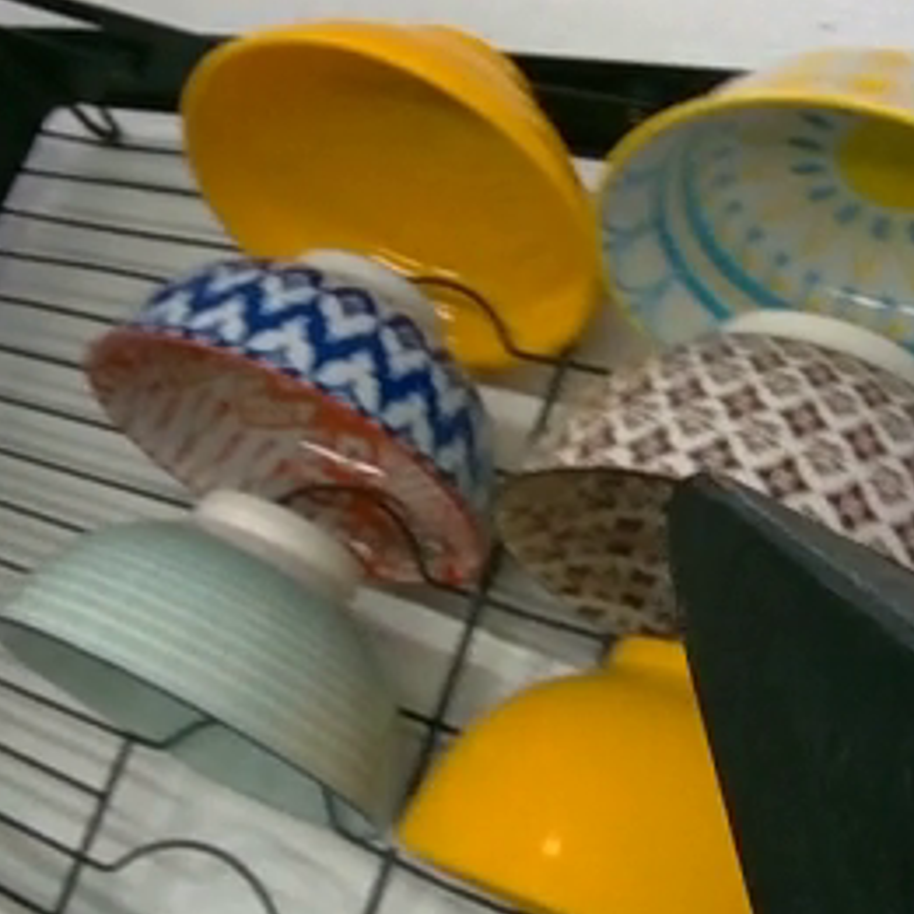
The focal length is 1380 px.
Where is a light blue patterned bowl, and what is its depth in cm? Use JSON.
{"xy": [201, 632], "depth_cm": 30.2}
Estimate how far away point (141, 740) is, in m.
0.41
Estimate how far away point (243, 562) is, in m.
0.32
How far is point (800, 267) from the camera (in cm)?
35.9
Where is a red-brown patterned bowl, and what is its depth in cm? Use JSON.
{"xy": [800, 407], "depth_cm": 25.8}
